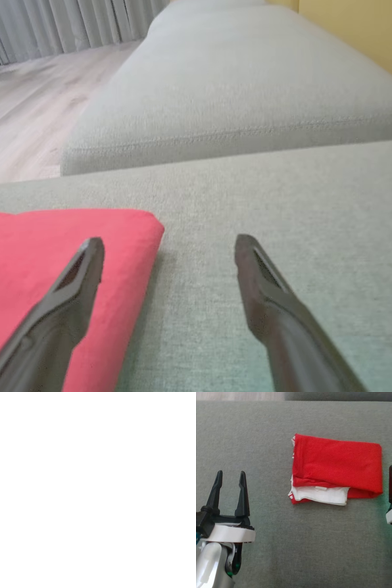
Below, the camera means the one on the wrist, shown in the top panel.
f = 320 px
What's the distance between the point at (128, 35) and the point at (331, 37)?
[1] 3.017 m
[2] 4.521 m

1

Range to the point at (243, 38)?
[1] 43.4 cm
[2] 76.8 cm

2

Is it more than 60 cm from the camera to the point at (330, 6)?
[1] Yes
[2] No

1

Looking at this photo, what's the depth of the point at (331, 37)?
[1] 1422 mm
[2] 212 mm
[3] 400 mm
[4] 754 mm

4

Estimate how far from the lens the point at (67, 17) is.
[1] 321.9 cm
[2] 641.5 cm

1

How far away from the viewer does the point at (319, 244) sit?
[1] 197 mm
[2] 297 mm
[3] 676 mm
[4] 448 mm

1

